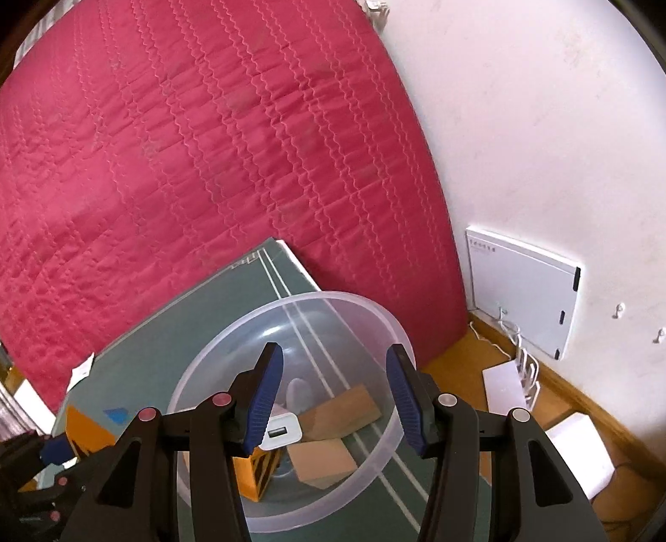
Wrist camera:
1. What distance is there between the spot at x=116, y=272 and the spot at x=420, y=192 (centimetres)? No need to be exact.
Roughly 85 cm.
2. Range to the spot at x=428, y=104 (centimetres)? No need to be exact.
Roughly 59 cm.
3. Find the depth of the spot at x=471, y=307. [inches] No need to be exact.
Roughly 36 in.
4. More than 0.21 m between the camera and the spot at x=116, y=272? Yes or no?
Yes.
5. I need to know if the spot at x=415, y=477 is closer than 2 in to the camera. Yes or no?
No.
